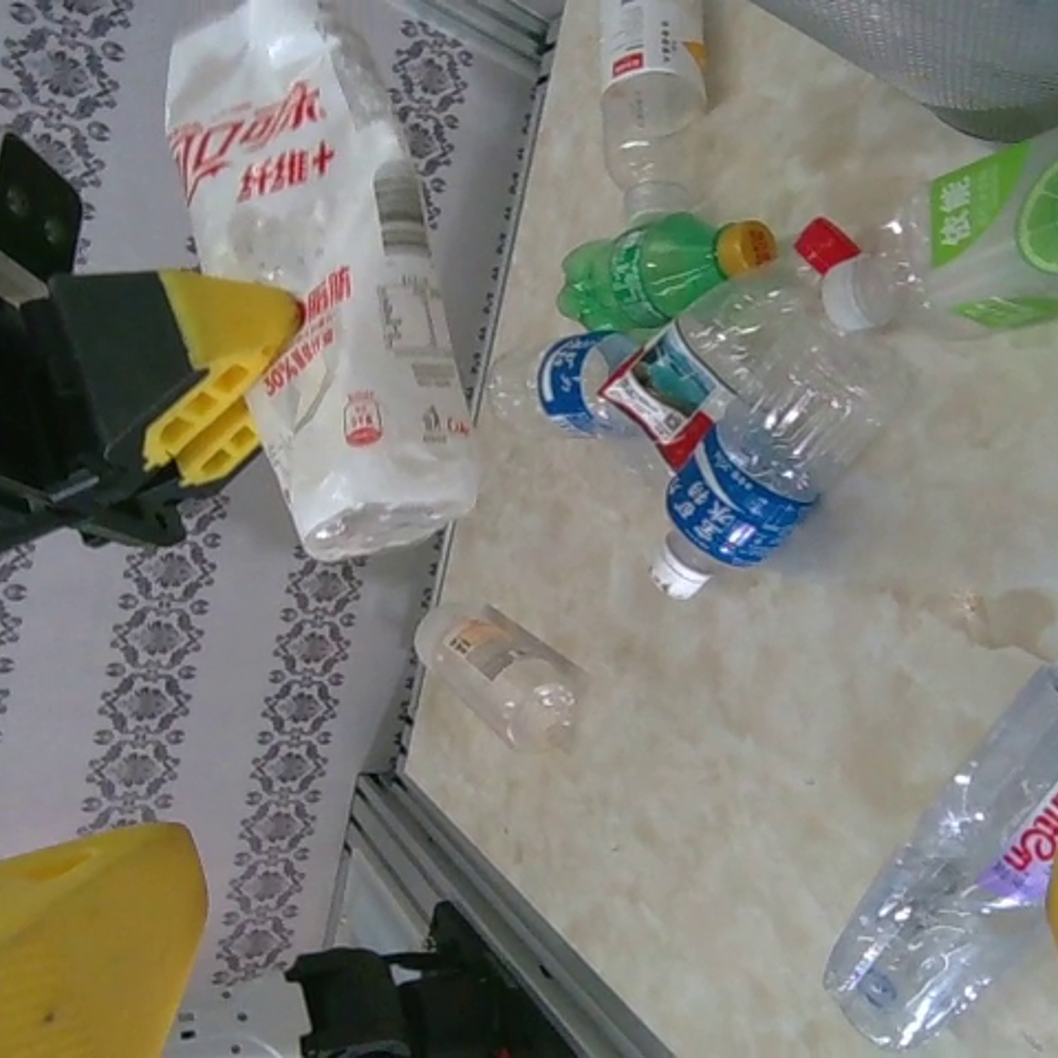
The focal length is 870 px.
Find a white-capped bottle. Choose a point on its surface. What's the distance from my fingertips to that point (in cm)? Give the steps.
Where the fingertips would meet: at (627, 866), depth ≈ 9.3 cm
White-capped bottle: at (653, 45), depth ≈ 52.2 cm
Ahead = object depth − fingertip depth = 52.2 − 9.3 = 42.9 cm
Right of the fingertips ≈ 1.8 cm
Down from the fingertips ≈ -33.5 cm
Total distance = √(ahead² + right² + down²) = √(42.9² + 1.8² + (-33.5)²) = 54.5 cm
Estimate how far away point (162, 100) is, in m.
0.665
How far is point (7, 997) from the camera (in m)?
0.066
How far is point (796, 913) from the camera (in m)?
0.418
